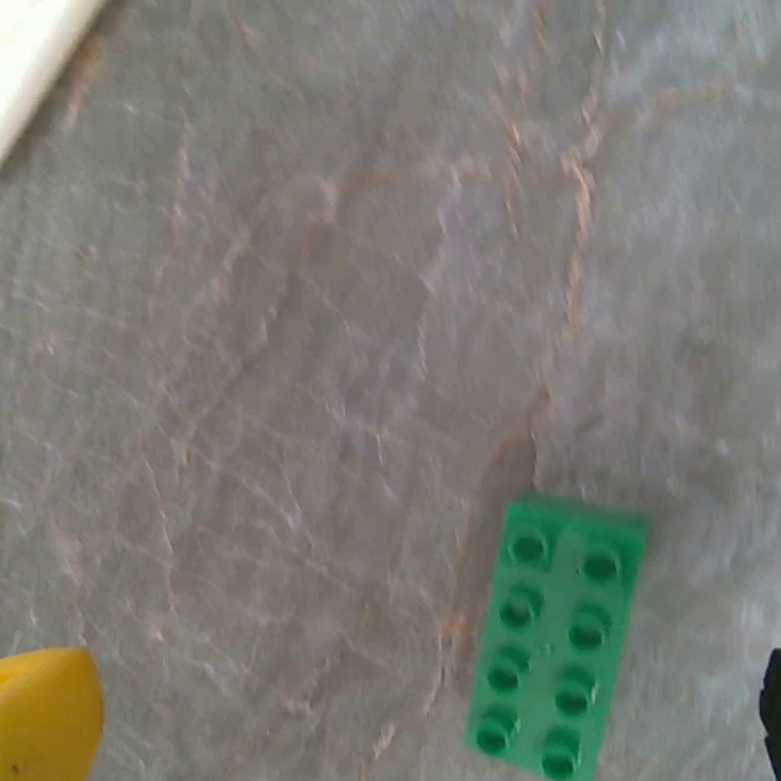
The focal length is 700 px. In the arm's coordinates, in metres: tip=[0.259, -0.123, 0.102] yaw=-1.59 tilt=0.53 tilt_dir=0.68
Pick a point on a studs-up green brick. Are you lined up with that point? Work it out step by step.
Studs-up green brick: pixel (569, 556)
Spot straight below the gripper: (529, 561)
Gap right in the picture: about 0.009 m
Gap up in the picture: about 0.001 m
Picture right, in the arm's axes = (cos(yaw), sin(yaw)) = (cos(-1.59), sin(-1.59)) = (-0.019, -1.000)
Picture up, in the arm's axes = (-sin(yaw), cos(yaw)) = (1.000, -0.019)
Move = gap right * picture right + gap up * picture up = 0.009 * (-0.019, -1.000) + 0.001 * (1.000, -0.019) = (0.001, -0.009) m
New position = tip + move = (0.259, -0.123) + (0.001, -0.009) = (0.260, -0.132) m
Distance to move = sqrt(0.001^2 + (-0.009)^2) = 0.009 m
Lined up (within 0.02 m)? 0.009 < 0.02, so yes
